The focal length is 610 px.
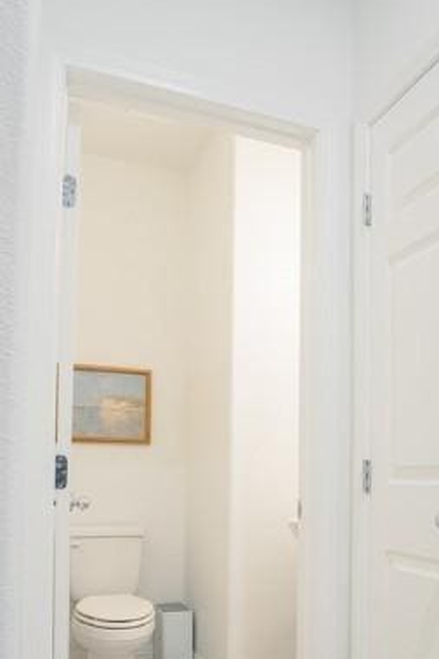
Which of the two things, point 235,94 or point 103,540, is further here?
point 103,540

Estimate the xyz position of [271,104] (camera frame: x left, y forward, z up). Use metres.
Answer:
(-0.16, 1.96, 0.63)

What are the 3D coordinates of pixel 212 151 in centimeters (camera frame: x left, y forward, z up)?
(2, 349, 89)

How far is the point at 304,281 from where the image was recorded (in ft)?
6.39

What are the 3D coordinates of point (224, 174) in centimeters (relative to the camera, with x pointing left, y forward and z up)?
(-4, 324, 73)

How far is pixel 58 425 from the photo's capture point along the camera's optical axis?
1.70 metres

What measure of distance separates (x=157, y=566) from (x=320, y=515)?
1.89 metres

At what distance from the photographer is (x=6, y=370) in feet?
2.12

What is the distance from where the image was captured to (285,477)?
2898mm

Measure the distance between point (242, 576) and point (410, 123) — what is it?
1.99 meters

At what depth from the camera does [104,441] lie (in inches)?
134

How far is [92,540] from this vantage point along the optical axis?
9.69ft

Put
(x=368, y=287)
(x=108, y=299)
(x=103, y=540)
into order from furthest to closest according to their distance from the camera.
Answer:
(x=108, y=299) > (x=103, y=540) > (x=368, y=287)

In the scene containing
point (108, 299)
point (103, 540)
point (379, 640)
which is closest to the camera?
point (379, 640)

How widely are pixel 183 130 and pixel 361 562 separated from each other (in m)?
2.51

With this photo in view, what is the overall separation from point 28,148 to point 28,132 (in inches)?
0.6

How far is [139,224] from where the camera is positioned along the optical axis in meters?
3.79

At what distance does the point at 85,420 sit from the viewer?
3.40 metres

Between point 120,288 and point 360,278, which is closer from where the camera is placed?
point 360,278

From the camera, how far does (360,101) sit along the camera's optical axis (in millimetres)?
2003

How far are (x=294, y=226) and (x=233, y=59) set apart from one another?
47.8 inches

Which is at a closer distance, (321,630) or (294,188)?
(321,630)

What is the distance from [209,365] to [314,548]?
166cm
